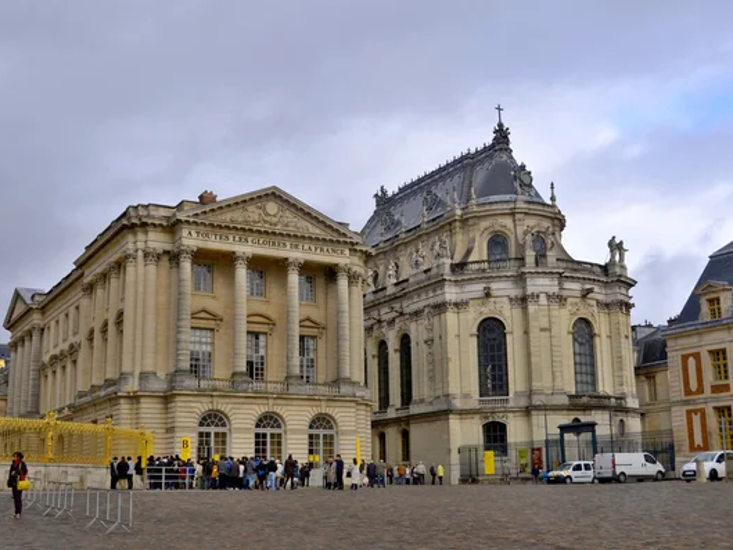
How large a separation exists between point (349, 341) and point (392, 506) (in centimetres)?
2749

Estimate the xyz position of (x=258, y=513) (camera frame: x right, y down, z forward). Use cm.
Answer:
(-234, 515, 2072)

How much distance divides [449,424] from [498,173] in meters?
18.8

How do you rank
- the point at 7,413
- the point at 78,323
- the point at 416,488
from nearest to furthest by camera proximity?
the point at 416,488 < the point at 78,323 < the point at 7,413

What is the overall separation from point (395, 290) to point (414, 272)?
203cm

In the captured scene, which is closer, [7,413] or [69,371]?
[69,371]

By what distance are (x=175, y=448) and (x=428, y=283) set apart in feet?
75.5

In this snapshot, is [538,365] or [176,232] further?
[538,365]

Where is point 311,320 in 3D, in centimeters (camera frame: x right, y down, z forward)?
(-294, 242, 5081)

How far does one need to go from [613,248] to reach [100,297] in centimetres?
3252

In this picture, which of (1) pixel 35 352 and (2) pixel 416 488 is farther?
(1) pixel 35 352

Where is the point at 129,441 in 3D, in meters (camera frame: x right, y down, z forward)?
(-10.74, 7.54, 43.48)

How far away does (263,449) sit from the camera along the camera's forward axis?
153ft

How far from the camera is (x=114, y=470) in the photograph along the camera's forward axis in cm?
3507

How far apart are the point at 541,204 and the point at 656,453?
20191mm

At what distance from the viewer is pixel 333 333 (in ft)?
168

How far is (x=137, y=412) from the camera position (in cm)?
4488

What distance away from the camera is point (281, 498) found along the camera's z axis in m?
29.0

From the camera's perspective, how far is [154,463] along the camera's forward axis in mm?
39506

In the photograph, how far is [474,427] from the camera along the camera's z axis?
5859 centimetres

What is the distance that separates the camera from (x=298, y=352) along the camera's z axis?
48596 millimetres

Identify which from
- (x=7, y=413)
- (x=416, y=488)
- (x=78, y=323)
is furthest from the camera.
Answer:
(x=7, y=413)

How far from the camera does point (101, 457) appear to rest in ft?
139
